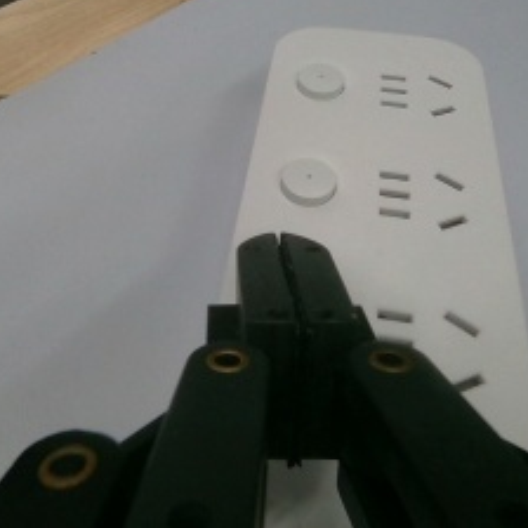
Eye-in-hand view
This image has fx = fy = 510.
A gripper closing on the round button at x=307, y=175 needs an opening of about 1.4 cm.
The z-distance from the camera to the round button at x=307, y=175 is 13.2 cm.
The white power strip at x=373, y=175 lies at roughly 13.4 cm from the camera.
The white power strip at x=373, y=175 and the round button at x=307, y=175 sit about 1.8 cm from each other.
